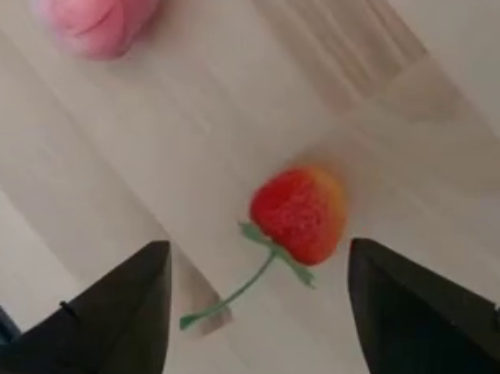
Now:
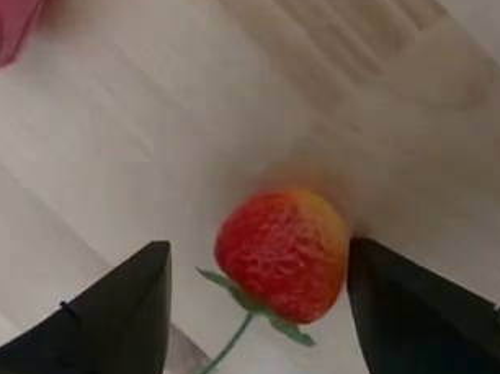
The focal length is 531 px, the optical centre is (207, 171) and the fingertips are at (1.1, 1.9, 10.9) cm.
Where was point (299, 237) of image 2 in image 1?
[313, 203]
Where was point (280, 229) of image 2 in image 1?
[298, 196]
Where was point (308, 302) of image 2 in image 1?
[314, 249]
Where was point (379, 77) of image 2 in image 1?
[380, 94]
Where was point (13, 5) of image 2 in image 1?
[135, 17]
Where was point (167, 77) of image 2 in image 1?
[228, 79]
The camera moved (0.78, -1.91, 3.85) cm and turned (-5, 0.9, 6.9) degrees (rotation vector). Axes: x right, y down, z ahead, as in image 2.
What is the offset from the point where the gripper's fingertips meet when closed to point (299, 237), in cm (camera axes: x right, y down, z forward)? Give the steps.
Same point in image 1: (313, 203)
Lens distortion: small
Without the rotation = (313, 203) rotated by (5, -0.9, -6.9) degrees = (305, 144)
Disparity in y = 144 - 237 = -93 px
Pixels from centre = 144 - 171 = -27 px
Depth = (focal length * move down - pixels from centre * move ahead) / disparity = (531 * (-1.91) - (-27) * 3.85) / (-93) = (-1014.21 - (-103.95)) / (-93) = -910.26 / (-93) = 9.8 cm
Right of the camera = (x - centre x) * depth / focal length = (299 - 207) * 9.8 / 531 = 1.7 cm
Down from the camera = (y - centre y) * depth / focal length = (237 - 171) * 9.8 / 531 = 1.2 cm
From the fingertips = (right, down, depth) - fingertips = (1.7, 1.2, 9.8) - (1.1, 1.9, 10.9) = (0.6, -0.7, -1.1) cm
Between the fingers? maybe
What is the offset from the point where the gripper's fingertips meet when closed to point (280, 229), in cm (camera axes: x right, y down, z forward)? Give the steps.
Same point in image 1: (298, 196)
Lens distortion: small
Without the rotation = (298, 196) rotated by (5, -0.9, -6.9) degrees = (289, 139)
Disparity in y = 139 - 229 = -90 px
Pixels from centre = 139 - 171 = -32 px
Depth = (focal length * move down - pixels from centre * move ahead) / disparity = (531 * (-1.91) - (-32) * 3.85) / (-90) = (-1014.21 - (-123.2)) / (-90) = -891.01 / (-90) = 9.9 cm
Right of the camera = (x - centre x) * depth / focal length = (280 - 207) * 9.9 / 531 = 1.4 cm
Down from the camera = (y - centre y) * depth / focal length = (229 - 171) * 9.9 / 531 = 1.1 cm
From the fingertips = (right, down, depth) - fingertips = (1.4, 1.1, 9.9) - (1.1, 1.9, 10.9) = (0.3, -0.8, -1.0) cm
Between the fingers? maybe
